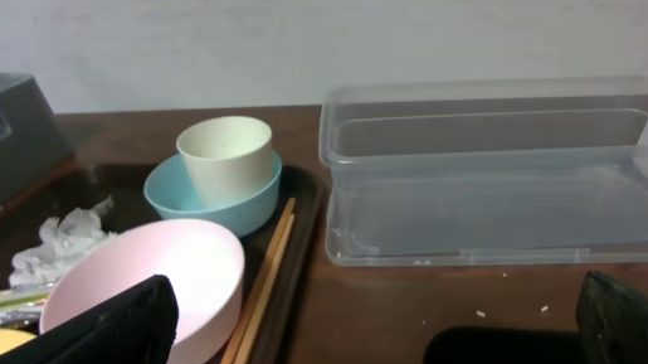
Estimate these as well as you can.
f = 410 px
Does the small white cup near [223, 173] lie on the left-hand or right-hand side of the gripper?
Left.
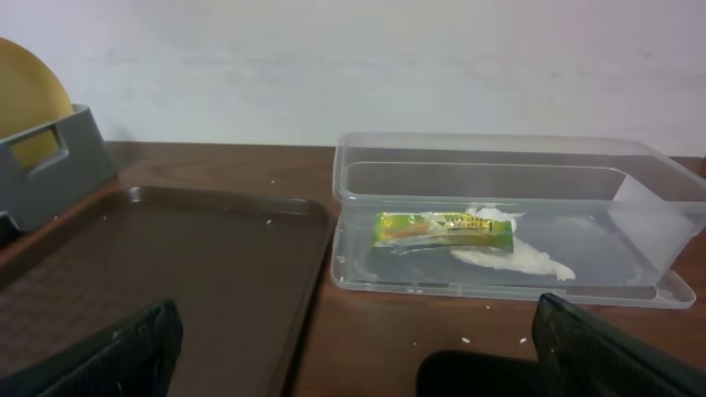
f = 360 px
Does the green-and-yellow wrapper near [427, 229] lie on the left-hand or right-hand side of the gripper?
Right.
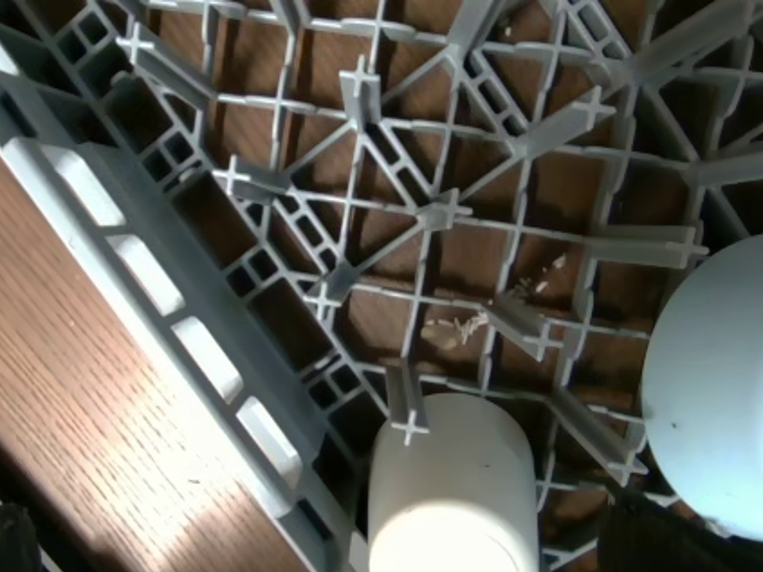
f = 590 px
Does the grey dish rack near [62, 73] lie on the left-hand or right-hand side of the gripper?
Left.
